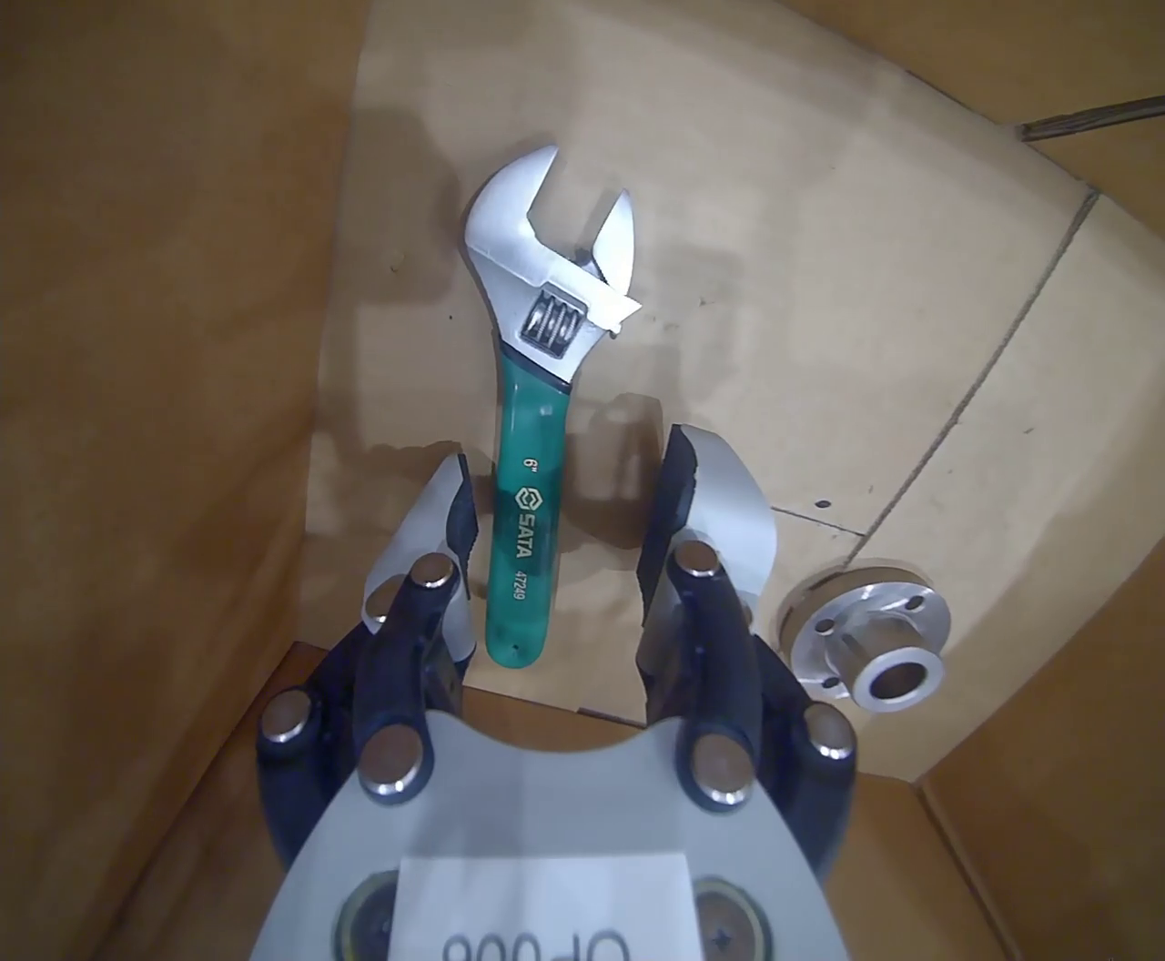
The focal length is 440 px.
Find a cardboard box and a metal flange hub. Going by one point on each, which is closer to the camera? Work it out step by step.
Cardboard box: at (166, 362), depth: about 6.8 cm
Metal flange hub: at (868, 636), depth: about 13.8 cm
Compare the depths: 6.8 < 13.8
Answer: cardboard box
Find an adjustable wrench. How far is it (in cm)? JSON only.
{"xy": [546, 400], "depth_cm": 11.6}
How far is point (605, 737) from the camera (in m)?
0.166
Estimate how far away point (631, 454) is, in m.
0.130
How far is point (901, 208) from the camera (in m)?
0.101
